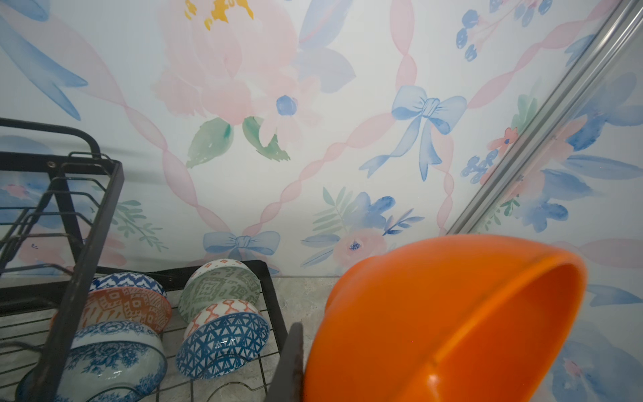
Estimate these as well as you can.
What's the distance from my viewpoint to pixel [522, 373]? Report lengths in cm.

Around 9.7 cm.

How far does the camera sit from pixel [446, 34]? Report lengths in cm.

Somewhere near 32.7 cm.

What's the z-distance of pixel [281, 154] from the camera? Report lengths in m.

Its depth is about 0.368 m.

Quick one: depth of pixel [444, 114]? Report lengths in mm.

It's about 398 mm away.

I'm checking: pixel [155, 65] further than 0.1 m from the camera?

Yes

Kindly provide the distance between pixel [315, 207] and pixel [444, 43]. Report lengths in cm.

That's roughly 31.8 cm.

